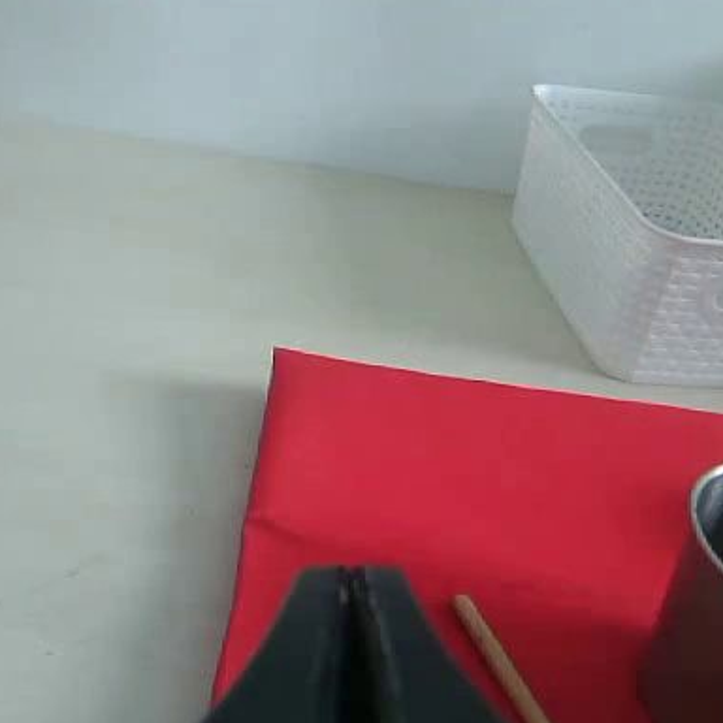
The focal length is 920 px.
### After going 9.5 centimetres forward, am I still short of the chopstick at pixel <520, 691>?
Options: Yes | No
Yes

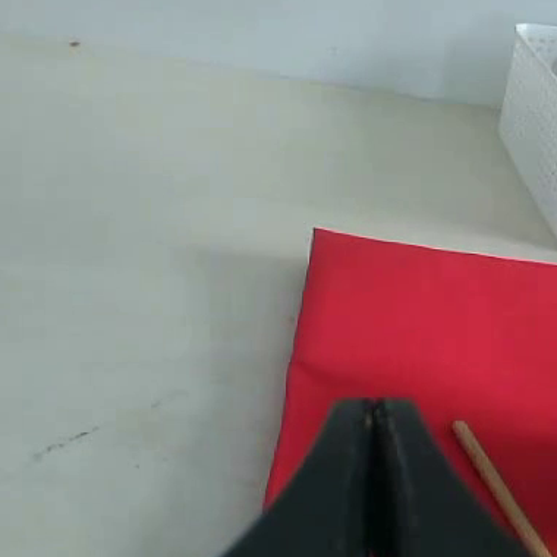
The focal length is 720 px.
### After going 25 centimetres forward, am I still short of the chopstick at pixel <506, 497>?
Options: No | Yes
No

